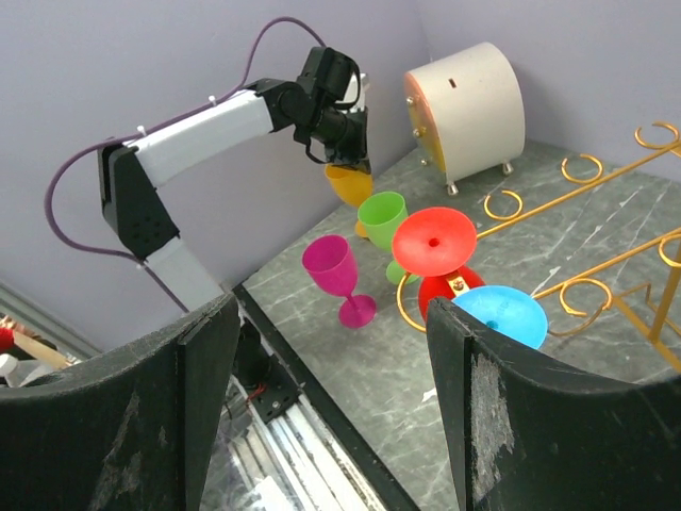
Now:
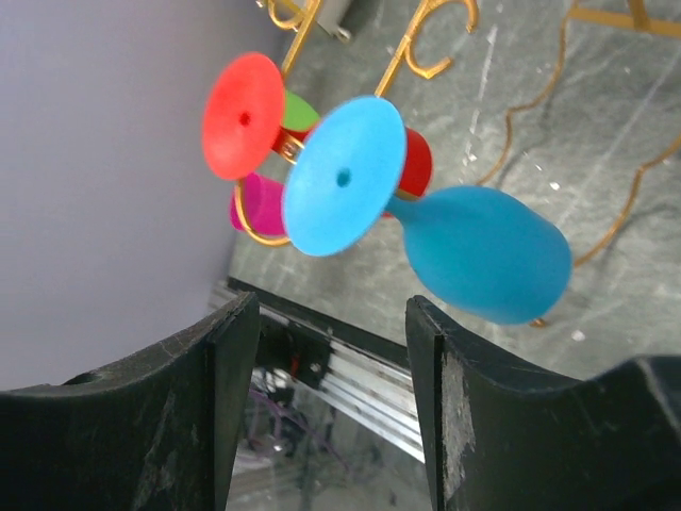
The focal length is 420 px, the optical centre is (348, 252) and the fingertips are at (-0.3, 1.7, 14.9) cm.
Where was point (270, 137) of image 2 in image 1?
[450, 268]
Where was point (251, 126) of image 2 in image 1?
[436, 250]
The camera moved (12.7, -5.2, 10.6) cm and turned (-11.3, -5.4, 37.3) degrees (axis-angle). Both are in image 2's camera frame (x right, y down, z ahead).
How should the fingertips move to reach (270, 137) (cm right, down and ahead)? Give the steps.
In image 1: (450, 268)
Lens distortion: small
With the camera's turn undone = (450, 268) rotated by (11.3, 5.4, -37.3) degrees = (455, 107)
Parallax in x = 455 − 270 = 185 px
Pixels from centre = 455 − 348 = 107 px
Depth = (focal length × move right − pixels from centre × move ahead) ÷ parallax = (420 × 12.7 − 107 × 10.6) ÷ 185 = (5334 − 1134.2) ÷ 185 = 4199.8 ÷ 185 = 22.7 cm
Right of the camera = (x − centre x) × depth ÷ focal length = (270 − 348) × 22.7 ÷ 420 = -4.2 cm
Down from the camera = (y − centre y) × depth ÷ focal length = (137 − 252) × 22.7 ÷ 420 = -6.2 cm
From the fingertips = (right, down, depth) − fingertips = (-4.2, -6.2, 22.7) − (-0.3, 1.7, 14.9) = (-3.9, -7.9, 7.8) cm
If I closed now, would that point be between the fingertips? no
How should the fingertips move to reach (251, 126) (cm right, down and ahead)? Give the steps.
In image 1: (436, 250)
Lens distortion: small
With the camera's turn undone = (436, 250) rotated by (11.3, 5.4, -37.3) degrees = (432, 101)
Parallax in x = 432 − 251 = 181 px
Pixels from centre = 432 − 348 = 84 px
Depth = (focal length × move right − pixels from centre × move ahead) ÷ parallax = (420 × 12.7 − 84 × 10.6) ÷ 181 = (5334 − 890.4) ÷ 181 = 4443.6 ÷ 181 = 24.6 cm
Right of the camera = (x − centre x) × depth ÷ focal length = (251 − 348) × 24.6 ÷ 420 = -5.7 cm
Down from the camera = (y − centre y) × depth ÷ focal length = (126 − 252) × 24.6 ÷ 420 = -7.4 cm
From the fingertips = (right, down, depth) − fingertips = (-5.7, -7.4, 24.6) − (-0.3, 1.7, 14.9) = (-5.4, -9.1, 9.7) cm
If I closed now, would that point be between the fingertips? no
